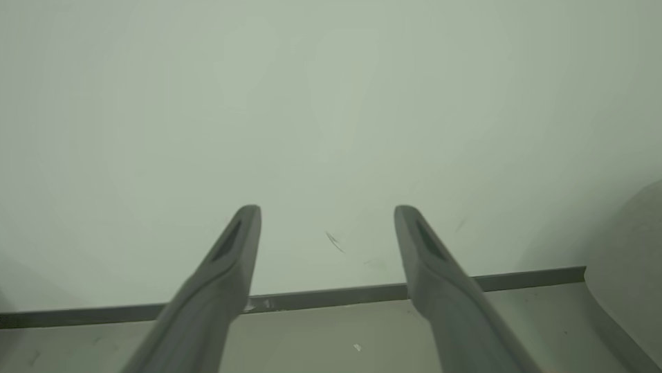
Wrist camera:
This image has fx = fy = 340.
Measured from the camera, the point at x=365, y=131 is 55.0 centimeters away.
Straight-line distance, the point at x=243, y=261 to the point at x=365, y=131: 48.0 centimeters.
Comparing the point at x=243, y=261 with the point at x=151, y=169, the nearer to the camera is the point at x=243, y=261.
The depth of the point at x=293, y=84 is 50.8 centimeters.
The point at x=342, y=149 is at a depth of 56.4 centimeters.
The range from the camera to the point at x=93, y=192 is 57.7 centimeters.
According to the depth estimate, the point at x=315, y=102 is 52.3 centimeters from the camera.
